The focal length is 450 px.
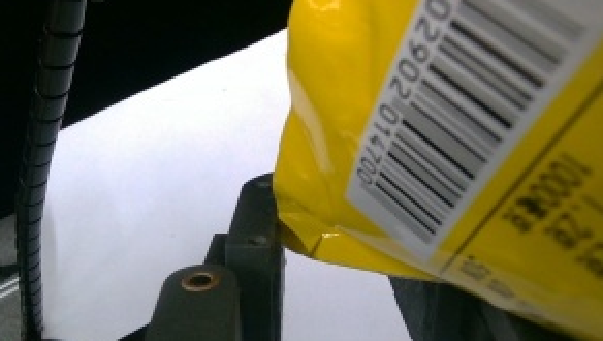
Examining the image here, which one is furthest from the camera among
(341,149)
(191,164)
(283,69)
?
(283,69)

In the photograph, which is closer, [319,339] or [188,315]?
[188,315]

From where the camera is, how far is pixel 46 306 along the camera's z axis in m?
0.271

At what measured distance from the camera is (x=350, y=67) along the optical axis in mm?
65

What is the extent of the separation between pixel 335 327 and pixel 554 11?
0.661 ft

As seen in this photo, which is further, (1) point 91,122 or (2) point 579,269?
(1) point 91,122

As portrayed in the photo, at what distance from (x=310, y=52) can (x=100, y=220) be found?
11.38 inches

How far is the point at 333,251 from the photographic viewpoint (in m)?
0.083

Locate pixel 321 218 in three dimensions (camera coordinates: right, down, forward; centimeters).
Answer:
(0.4, 0.9, 8.5)

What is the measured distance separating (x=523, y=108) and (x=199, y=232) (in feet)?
0.846

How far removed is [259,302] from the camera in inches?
3.15

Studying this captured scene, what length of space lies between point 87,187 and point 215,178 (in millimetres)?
107

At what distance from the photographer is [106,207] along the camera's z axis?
12.67 inches

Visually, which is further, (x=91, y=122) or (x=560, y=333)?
(x=91, y=122)

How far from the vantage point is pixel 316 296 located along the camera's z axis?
0.236 meters

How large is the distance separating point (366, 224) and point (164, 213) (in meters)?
0.253

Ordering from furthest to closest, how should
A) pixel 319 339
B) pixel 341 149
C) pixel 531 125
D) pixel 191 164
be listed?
1. pixel 191 164
2. pixel 319 339
3. pixel 341 149
4. pixel 531 125

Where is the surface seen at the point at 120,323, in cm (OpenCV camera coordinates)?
(-10.3, 8.7, 25.1)

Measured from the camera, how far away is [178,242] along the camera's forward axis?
11.14 inches

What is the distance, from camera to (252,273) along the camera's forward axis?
7.9 cm

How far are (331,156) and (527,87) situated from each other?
33 millimetres

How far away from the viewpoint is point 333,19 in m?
0.066

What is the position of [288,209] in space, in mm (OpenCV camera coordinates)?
(-3, 8, 90)
